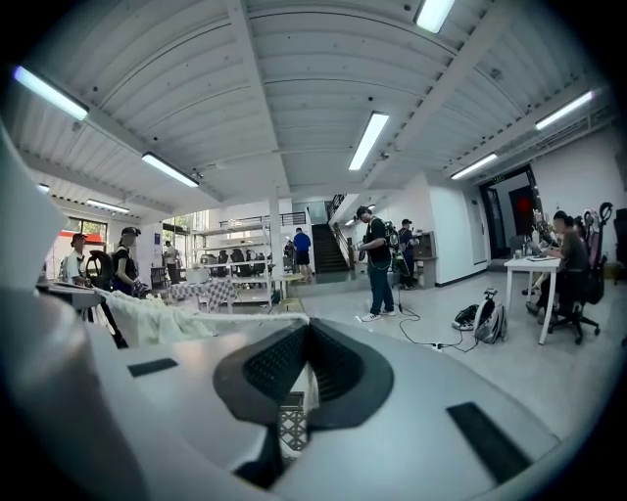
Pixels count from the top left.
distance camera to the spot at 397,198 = 3.95 m
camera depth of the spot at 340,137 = 2.04 m
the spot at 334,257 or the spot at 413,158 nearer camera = the spot at 413,158
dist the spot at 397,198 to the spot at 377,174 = 1.49 m
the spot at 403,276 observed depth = 3.33 m
